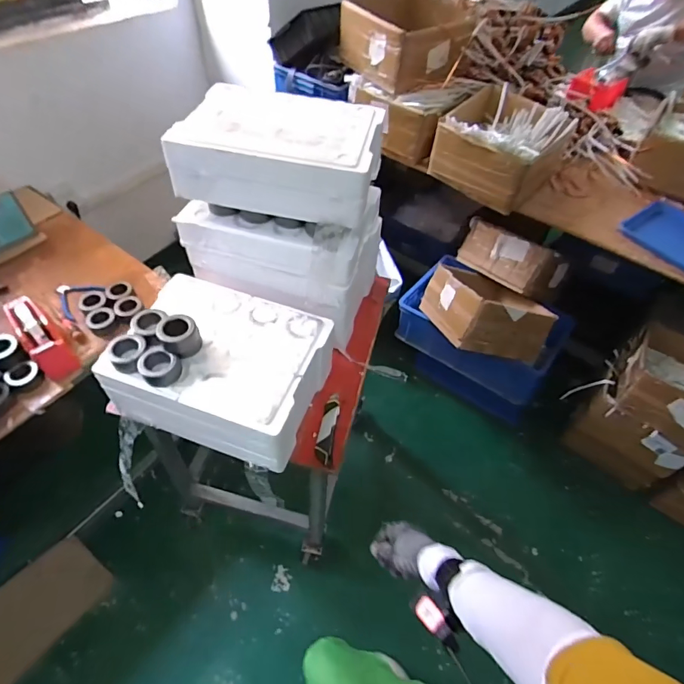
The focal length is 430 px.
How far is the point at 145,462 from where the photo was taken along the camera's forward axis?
1475mm

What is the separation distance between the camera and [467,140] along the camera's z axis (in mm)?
1217

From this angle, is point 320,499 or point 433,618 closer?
point 433,618

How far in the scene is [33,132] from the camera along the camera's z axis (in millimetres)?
1400

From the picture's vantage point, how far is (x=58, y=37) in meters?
1.339

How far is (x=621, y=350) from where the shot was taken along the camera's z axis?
1544 mm

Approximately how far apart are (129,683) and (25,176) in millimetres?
1560

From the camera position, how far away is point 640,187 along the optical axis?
4.579ft

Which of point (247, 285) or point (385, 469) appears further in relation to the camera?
point (385, 469)

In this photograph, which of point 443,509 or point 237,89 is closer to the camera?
point 237,89

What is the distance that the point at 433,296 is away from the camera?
1503 mm

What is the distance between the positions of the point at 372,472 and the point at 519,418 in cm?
65.7

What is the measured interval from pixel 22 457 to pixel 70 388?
1.985 feet

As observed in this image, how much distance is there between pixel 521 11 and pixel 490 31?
5.69 inches

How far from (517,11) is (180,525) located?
1.974 m

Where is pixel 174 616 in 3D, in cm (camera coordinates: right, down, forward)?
(-48.6, 79.6, 125.3)

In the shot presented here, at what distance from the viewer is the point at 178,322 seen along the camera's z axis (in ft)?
2.546

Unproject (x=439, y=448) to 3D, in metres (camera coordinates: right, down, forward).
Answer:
(0.404, 0.441, 1.785)

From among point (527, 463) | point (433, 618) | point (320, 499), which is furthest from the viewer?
point (527, 463)

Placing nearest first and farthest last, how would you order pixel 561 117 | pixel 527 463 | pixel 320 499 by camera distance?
pixel 320 499
pixel 561 117
pixel 527 463

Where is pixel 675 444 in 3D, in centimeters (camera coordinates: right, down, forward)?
(103.0, 31.8, 133.1)

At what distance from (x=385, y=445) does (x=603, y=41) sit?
194.6cm

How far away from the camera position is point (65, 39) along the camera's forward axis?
4.442ft
